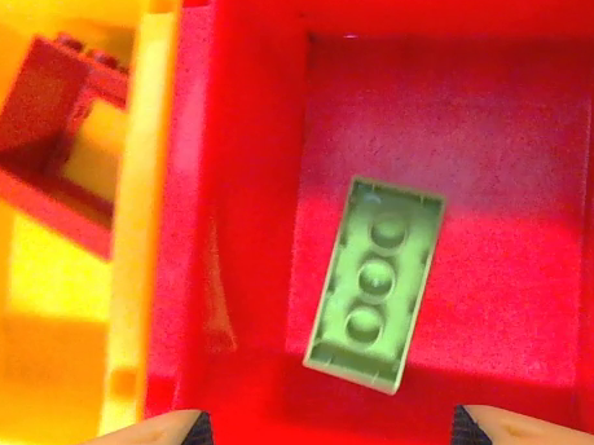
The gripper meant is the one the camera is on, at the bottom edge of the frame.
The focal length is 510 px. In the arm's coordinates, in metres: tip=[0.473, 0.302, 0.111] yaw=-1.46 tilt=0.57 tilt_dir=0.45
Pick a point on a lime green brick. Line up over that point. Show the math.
Lime green brick: at (374, 285)
Where the gripper would land: (376, 369)
Error right in the picture ≈ 0.000 m
Error up in the picture ≈ 0.028 m
Picture right, in the arm's axes = (cos(yaw), sin(yaw)) = (cos(-1.46), sin(-1.46)) = (0.111, -0.994)
Picture up, in the arm's axes = (-sin(yaw), cos(yaw)) = (0.994, 0.111)
Move = error right · picture right + error up · picture up = 0.000 · (0.111, -0.994) + 0.028 · (0.994, 0.111) = (0.028, 0.003) m
Goal = tip + move = (0.473, 0.302) + (0.028, 0.003) = (0.501, 0.305) m
Length of the move = √(0.028² + 0.003²) = 0.028 m
Lined up to begin with (within 0.02 m)? 0.028 ≥ 0.02, so no
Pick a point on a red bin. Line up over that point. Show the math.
Red bin: at (251, 186)
Where the gripper would land: (376, 369)
Error right in the picture ≈ -0.029 m
Error up in the picture ≈ 0.056 m
Picture right, in the arm's axes = (cos(yaw), sin(yaw)) = (cos(-1.46), sin(-1.46)) = (0.111, -0.994)
Picture up, in the arm's axes = (-sin(yaw), cos(yaw)) = (0.994, 0.111)
Move = error right · picture right + error up · picture up = -0.029 · (0.111, -0.994) + 0.056 · (0.994, 0.111) = (0.052, 0.035) m
Goal = tip + move = (0.473, 0.302) + (0.052, 0.035) = (0.525, 0.337) m
Length of the move = √(0.052² + 0.035²) = 0.063 m
Lined up to begin with (within 0.02 m)? 0.063 ≥ 0.02, so no
